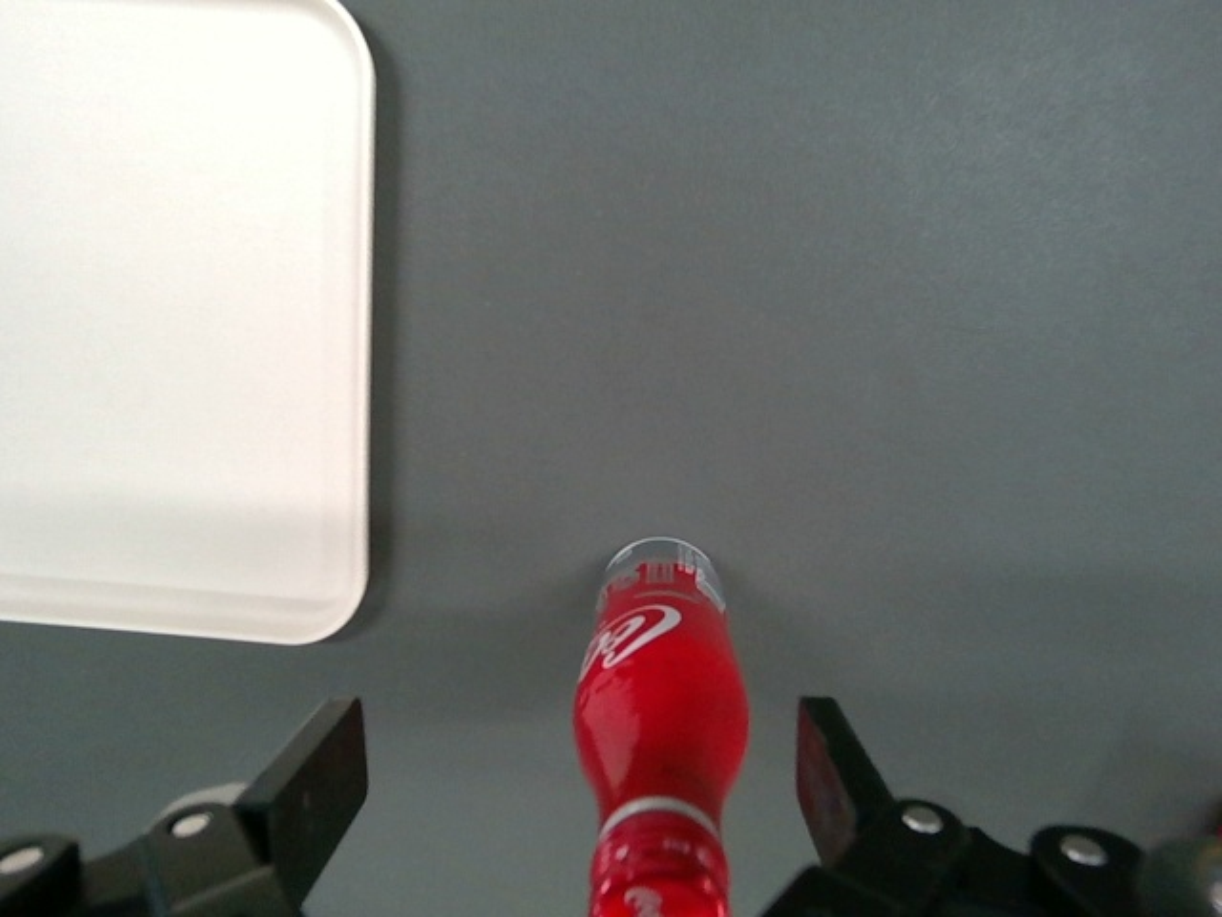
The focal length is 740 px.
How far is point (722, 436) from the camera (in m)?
0.311
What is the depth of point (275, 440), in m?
0.316
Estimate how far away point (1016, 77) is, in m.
0.285
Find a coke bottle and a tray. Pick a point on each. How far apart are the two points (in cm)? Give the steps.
Coke bottle: at (659, 711), depth ≈ 18.3 cm
Tray: at (188, 138), depth ≈ 29.7 cm
Gap in the image plane ≈ 26.9 cm
Depth gap = 29.7 − 18.3 = 11.4 cm
Straight-line distance = √(gap in the image plane² + depth gap²) = √(26.9² + 11.4²) = 29.2 cm
